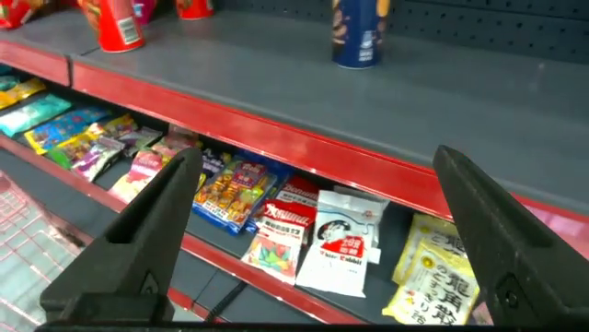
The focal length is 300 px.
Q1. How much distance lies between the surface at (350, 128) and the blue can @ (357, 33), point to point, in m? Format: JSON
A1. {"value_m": 0.144}

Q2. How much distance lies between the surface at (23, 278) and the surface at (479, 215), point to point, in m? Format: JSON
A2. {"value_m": 1.613}

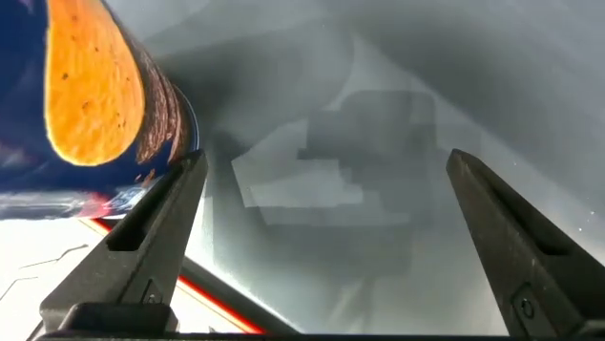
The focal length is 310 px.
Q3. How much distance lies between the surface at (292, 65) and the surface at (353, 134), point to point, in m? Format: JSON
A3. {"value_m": 0.046}

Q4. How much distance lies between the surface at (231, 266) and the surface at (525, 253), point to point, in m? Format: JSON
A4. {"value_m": 0.109}

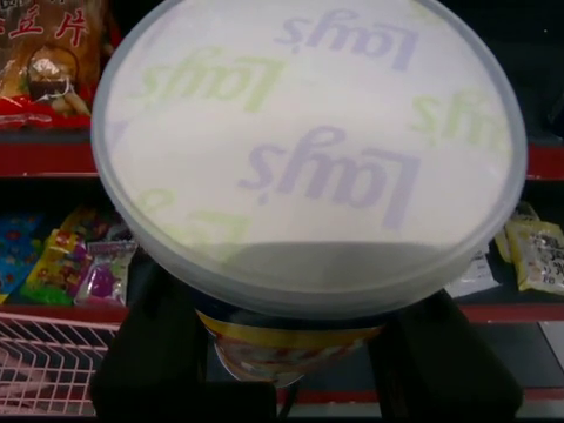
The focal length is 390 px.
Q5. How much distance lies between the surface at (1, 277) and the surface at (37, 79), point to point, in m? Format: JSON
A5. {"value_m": 0.492}

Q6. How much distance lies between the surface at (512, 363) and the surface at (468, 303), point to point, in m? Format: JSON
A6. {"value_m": 0.543}

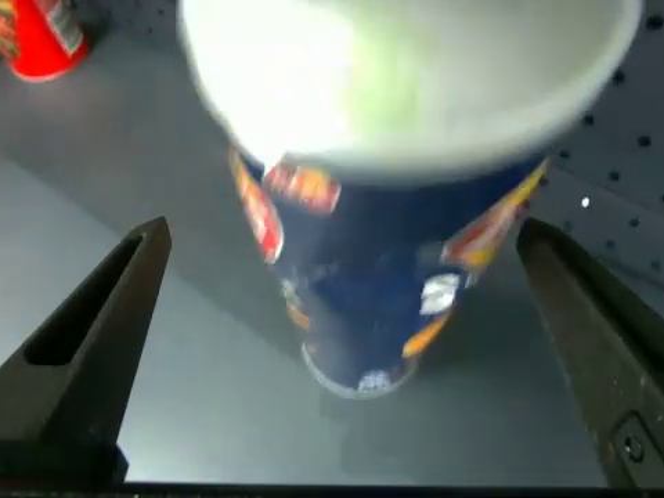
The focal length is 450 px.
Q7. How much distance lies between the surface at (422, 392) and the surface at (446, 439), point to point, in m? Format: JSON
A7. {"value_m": 0.025}

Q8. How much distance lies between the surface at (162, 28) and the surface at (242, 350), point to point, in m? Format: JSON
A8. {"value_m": 0.276}

